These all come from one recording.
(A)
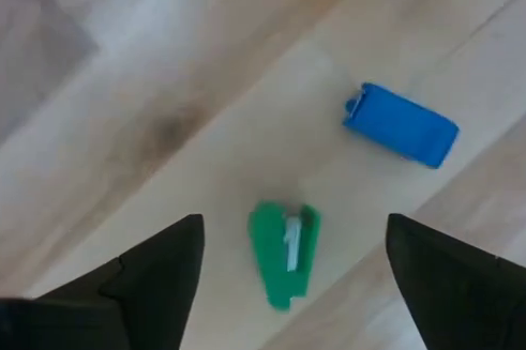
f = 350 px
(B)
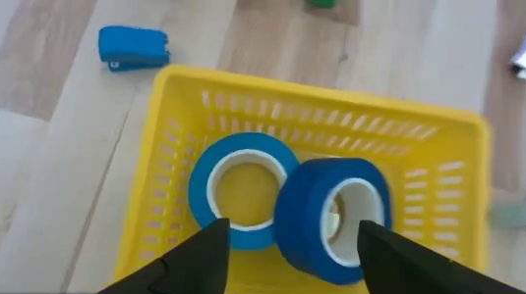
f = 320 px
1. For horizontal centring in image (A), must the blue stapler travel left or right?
Left.
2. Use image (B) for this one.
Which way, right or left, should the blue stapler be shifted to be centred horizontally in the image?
Right.
